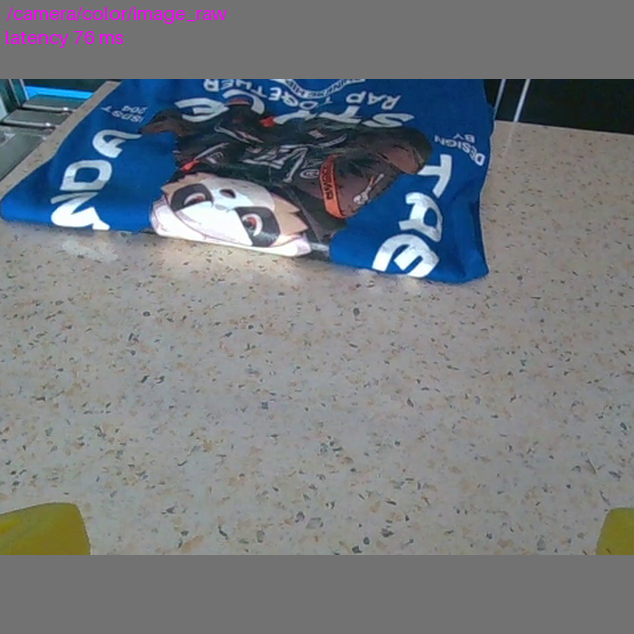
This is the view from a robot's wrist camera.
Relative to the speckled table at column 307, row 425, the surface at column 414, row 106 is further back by 14.0 centimetres.
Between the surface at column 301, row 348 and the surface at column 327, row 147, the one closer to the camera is the surface at column 301, row 348.
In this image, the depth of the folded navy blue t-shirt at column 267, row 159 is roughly 30.0 centimetres.
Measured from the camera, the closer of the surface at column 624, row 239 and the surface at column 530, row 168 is the surface at column 624, row 239.
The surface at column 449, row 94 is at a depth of 34.8 centimetres.
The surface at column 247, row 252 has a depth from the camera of 28.0 centimetres.
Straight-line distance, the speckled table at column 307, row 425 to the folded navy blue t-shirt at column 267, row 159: 16.6 centimetres.
